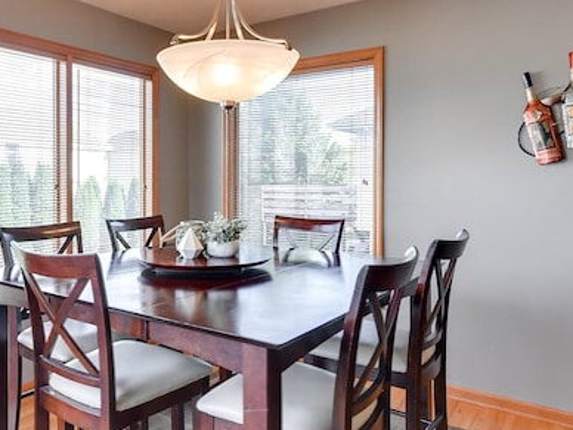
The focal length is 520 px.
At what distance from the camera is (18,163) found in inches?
114

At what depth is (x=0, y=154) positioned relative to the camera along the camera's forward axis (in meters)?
2.80

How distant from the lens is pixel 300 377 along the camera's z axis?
69.5 inches

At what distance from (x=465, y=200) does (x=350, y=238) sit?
76cm

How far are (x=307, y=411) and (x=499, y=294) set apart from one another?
1976 millimetres

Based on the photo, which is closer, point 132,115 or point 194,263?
point 194,263

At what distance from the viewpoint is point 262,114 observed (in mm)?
3920

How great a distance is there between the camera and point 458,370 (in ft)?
10.8

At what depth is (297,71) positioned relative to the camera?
12.1 ft

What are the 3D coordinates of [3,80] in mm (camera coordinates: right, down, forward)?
(-1657, -789, 2803)

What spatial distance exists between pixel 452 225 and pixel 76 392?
241 centimetres

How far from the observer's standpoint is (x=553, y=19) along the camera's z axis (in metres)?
2.96

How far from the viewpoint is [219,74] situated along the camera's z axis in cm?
200

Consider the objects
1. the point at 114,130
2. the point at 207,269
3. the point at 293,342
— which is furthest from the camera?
the point at 114,130

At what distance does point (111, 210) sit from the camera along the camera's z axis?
3551mm

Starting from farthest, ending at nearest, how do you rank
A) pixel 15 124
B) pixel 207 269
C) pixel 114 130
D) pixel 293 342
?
pixel 114 130
pixel 15 124
pixel 207 269
pixel 293 342

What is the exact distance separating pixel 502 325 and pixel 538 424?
0.52m

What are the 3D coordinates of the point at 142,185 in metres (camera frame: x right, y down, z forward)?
(-1.10, -0.23, 3.82)

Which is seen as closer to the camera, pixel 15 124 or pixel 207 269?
pixel 207 269

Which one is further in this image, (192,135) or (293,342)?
(192,135)

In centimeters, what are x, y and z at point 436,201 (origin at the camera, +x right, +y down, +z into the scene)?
(89, -9, 330)

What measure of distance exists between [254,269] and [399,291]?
82 cm

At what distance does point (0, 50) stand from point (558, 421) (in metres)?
3.71
